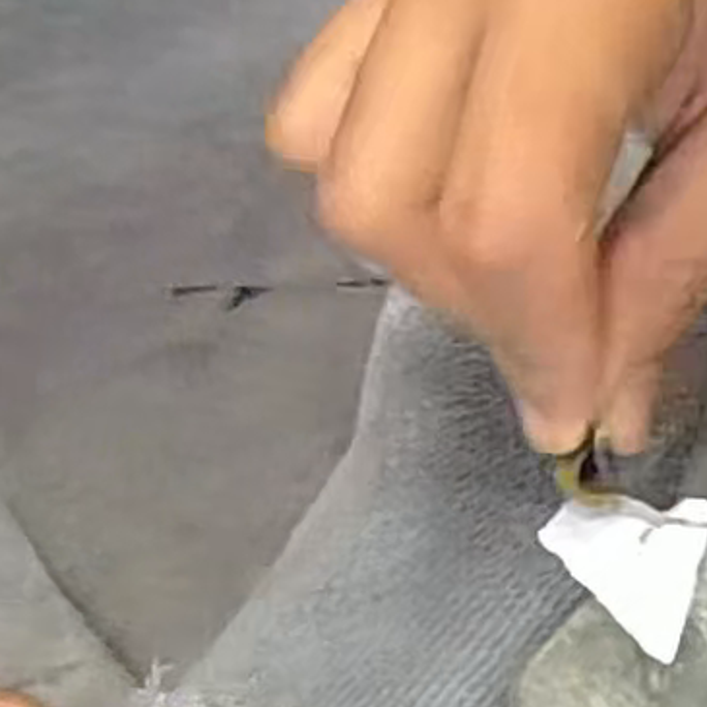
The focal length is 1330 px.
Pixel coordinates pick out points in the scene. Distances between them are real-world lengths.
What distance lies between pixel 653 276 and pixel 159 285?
68.0 cm

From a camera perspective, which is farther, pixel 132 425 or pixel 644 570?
pixel 132 425

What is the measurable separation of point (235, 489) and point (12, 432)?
0.461ft

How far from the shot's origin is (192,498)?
0.788 metres

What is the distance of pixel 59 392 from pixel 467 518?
604 millimetres

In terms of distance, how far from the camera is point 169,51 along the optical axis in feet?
3.204

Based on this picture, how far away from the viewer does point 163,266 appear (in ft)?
2.869

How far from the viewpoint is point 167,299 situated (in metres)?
0.862

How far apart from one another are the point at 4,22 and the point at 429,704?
861 mm

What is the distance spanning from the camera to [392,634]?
234 mm

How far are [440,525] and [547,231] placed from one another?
85mm

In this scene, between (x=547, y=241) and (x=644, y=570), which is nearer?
(x=547, y=241)

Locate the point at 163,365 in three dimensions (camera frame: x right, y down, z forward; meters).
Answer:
(-0.119, 0.008, 0.837)

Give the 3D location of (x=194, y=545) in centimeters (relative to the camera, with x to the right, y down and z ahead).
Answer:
(-9.3, 11.2, 77.0)

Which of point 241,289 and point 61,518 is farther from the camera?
point 241,289

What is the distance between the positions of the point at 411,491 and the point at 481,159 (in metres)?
0.093

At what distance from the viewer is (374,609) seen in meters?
0.239

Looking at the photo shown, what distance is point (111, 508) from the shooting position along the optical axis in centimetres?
78.3

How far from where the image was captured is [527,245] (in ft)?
0.605

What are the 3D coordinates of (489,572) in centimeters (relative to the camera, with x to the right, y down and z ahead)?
(2.5, 4.1, 24.3)

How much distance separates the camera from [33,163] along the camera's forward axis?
0.924 meters

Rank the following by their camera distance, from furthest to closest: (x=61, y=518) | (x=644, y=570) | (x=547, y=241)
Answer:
(x=61, y=518) → (x=644, y=570) → (x=547, y=241)

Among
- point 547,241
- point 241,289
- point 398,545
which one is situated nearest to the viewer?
point 547,241
